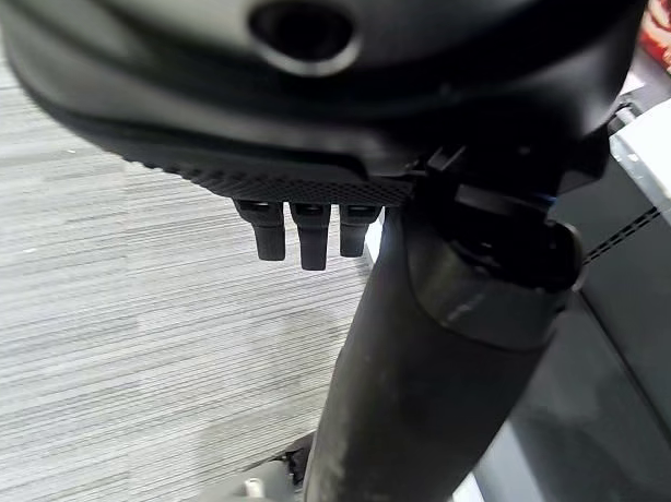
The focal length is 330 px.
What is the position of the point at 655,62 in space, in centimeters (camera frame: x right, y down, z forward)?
(27.1, -16.0, 26.6)

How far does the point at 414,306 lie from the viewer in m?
0.060

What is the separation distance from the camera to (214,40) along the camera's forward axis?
0.142 feet

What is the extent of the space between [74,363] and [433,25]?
727mm

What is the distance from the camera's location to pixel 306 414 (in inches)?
21.31

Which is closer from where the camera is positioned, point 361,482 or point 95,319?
point 361,482

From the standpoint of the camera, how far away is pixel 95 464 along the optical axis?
51.0cm

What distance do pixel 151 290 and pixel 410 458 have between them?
2.173ft

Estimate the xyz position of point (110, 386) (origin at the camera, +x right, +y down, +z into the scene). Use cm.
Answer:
(-37.0, 22.5, 55.9)

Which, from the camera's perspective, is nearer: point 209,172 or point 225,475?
point 209,172

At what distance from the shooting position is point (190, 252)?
0.665 metres

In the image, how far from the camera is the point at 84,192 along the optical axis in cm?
70.9

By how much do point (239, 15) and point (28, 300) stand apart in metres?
0.789

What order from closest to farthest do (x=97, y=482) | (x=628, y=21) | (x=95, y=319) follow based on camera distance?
1. (x=628, y=21)
2. (x=97, y=482)
3. (x=95, y=319)

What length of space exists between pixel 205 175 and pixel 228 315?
23.16 inches

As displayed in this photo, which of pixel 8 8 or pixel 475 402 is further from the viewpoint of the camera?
pixel 475 402

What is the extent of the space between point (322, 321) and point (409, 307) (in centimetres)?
57.3

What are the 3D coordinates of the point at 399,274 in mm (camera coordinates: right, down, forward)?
(12, 4, 62)

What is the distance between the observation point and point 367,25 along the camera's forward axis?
0.041m

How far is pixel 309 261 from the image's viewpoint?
19.4 cm

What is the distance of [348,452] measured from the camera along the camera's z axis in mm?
81

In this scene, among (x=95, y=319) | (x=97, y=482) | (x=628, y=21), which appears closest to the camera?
(x=628, y=21)

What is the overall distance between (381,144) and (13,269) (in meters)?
0.834
